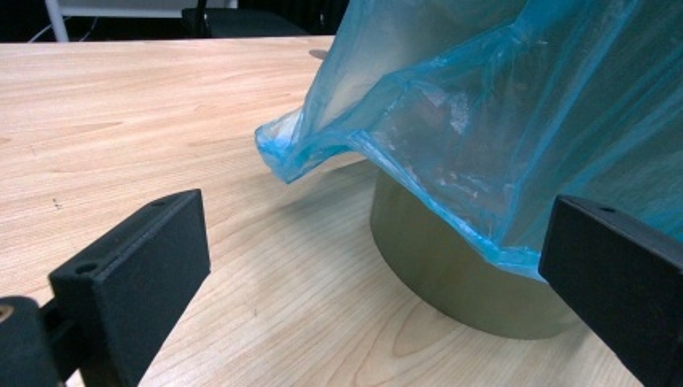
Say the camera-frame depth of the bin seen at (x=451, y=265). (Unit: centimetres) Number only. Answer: 18.6
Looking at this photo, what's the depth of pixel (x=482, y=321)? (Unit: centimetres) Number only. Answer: 19.6
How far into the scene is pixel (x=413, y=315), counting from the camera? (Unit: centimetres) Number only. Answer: 20.1
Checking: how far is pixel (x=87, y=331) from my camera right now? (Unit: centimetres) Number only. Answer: 5.6
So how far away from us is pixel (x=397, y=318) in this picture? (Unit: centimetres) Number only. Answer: 19.7
